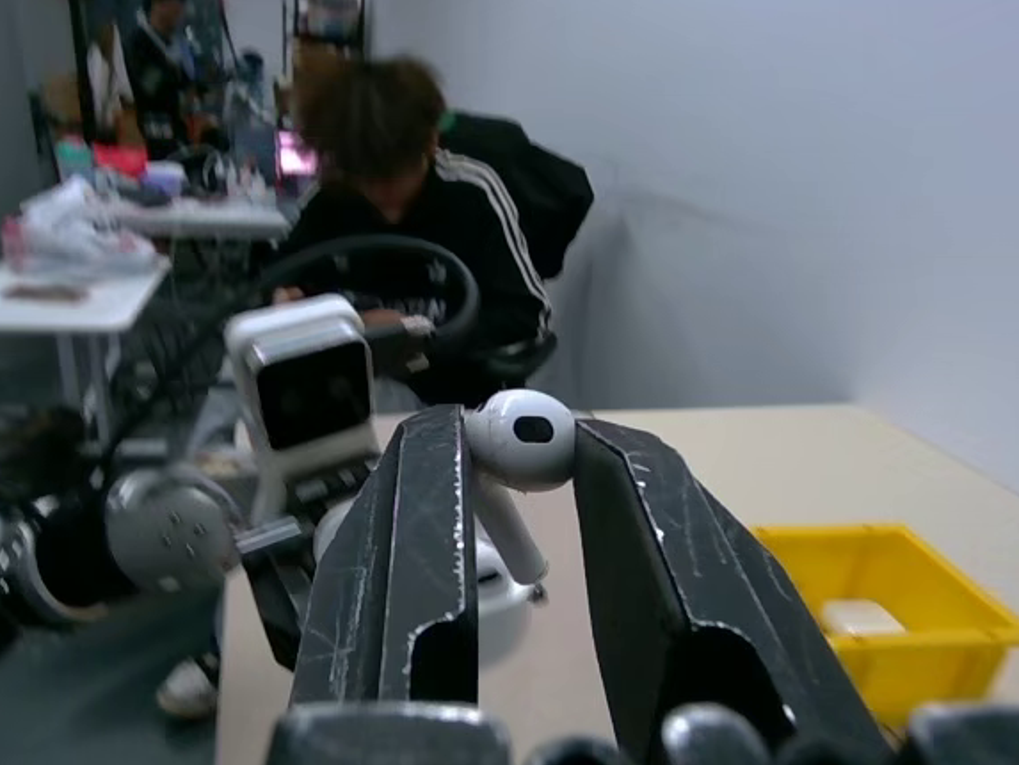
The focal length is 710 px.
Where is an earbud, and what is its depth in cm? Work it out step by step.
Location: (523, 431)
Opposite edges: (520, 390), (520, 490)
Apparent span = 490 − 390 = 100 px
True span ≈ 1.4 cm
Depth = focal length × true span ÷ apparent span = 710 × 1.4 ÷ 100 = 9.9 cm
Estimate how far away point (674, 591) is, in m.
0.06
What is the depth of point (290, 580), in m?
0.22
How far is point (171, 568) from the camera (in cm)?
31.5
